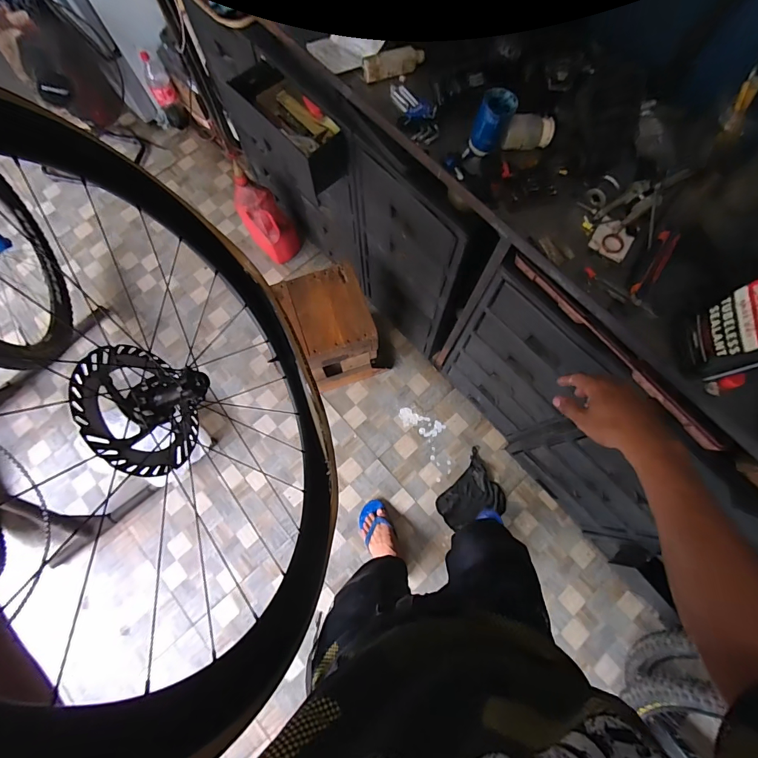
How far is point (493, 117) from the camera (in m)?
0.639
